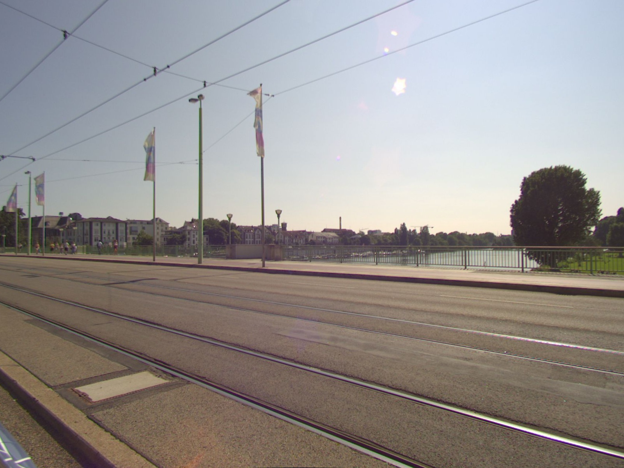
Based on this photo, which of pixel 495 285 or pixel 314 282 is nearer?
pixel 495 285

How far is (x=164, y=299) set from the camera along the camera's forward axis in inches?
372

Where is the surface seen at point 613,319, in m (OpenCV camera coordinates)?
(5.75, 1.58, 7.61)

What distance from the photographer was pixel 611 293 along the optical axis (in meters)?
11.3

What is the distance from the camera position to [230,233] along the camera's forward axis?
30.2 metres

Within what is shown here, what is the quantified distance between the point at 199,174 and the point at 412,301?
62.5 feet

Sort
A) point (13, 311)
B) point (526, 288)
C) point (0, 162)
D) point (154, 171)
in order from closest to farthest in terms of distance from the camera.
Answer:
point (13, 311) → point (526, 288) → point (0, 162) → point (154, 171)

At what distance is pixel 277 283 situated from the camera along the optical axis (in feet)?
48.5

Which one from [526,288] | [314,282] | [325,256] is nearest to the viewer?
[526,288]

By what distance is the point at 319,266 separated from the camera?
22.6 meters

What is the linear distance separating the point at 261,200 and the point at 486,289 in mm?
12350

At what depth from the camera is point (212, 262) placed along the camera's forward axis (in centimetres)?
2842

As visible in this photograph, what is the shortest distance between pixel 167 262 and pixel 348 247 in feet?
48.6

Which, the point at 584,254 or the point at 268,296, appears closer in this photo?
the point at 268,296

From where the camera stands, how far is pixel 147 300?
9.44 meters

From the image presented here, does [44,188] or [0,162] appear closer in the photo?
[0,162]

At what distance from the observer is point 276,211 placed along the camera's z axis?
88.2ft

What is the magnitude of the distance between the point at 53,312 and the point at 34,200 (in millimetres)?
46650

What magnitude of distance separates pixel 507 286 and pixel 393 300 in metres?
5.09

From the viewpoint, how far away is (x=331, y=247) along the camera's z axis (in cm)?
2397

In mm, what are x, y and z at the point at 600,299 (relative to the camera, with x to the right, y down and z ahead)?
(7621, 1687, 10542)

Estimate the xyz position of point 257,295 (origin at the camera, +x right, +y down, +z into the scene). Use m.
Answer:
(-1.41, 1.55, 10.10)

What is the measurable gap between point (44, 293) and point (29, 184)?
49.3m
